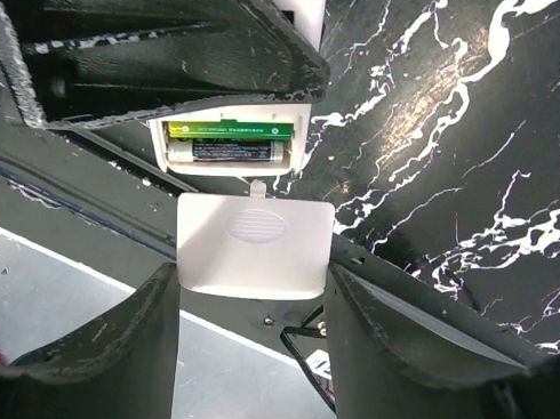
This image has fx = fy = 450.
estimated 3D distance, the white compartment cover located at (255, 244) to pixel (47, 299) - 37cm.
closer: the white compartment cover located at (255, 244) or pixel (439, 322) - The white compartment cover located at (255, 244).
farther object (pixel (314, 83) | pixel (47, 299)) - Pixel (47, 299).
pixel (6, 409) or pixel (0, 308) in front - Pixel (6, 409).
